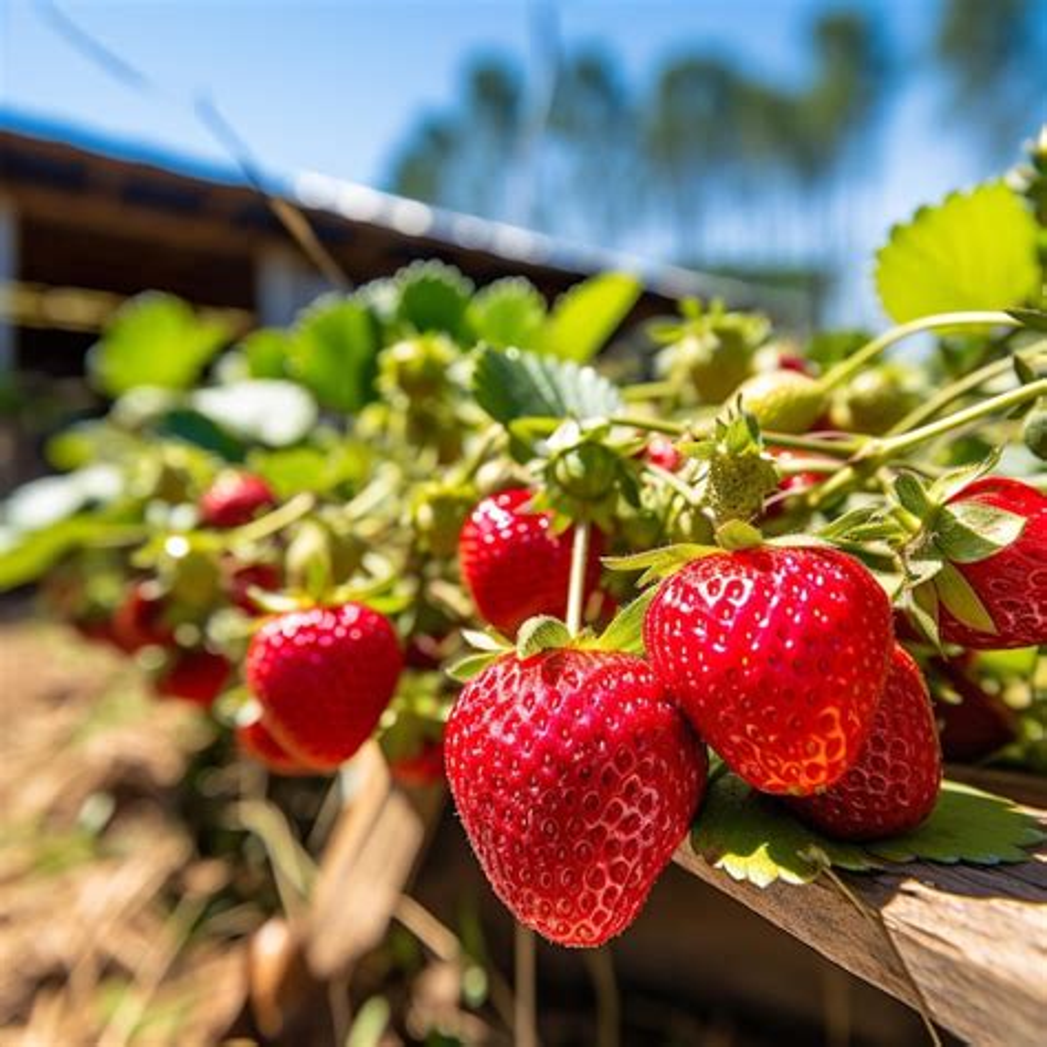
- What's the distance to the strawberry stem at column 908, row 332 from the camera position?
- 11.7 in.
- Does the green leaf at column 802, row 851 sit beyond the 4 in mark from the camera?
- Yes.
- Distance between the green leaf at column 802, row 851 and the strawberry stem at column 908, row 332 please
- 4.4 in.
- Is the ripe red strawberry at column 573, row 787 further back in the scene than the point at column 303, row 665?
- No.
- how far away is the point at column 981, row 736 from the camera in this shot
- 11.7 in.
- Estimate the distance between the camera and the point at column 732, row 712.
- 8.8 in.
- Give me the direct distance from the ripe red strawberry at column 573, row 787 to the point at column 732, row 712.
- 0.9 in.
